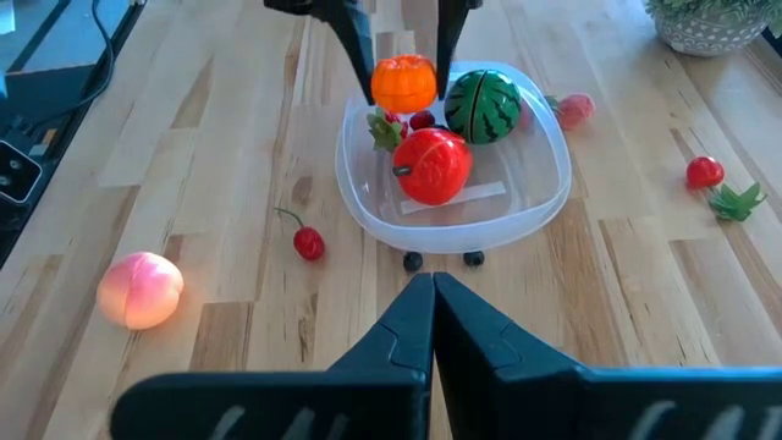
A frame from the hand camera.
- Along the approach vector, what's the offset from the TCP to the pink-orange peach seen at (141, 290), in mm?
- Around 140 millimetres.
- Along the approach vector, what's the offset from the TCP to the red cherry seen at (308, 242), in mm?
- Around 184 millimetres.
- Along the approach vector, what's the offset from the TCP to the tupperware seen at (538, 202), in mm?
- Around 218 millimetres.
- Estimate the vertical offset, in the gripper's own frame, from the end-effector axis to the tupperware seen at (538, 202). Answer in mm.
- Down by 45 millimetres.
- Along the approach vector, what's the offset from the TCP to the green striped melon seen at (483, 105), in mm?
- Around 247 millimetres.
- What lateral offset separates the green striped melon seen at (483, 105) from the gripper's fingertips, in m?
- Right by 0.059 metres.
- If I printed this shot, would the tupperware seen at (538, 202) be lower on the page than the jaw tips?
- No.
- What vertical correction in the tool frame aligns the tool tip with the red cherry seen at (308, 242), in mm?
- Down by 67 millimetres.
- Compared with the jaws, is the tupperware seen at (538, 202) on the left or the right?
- Right.
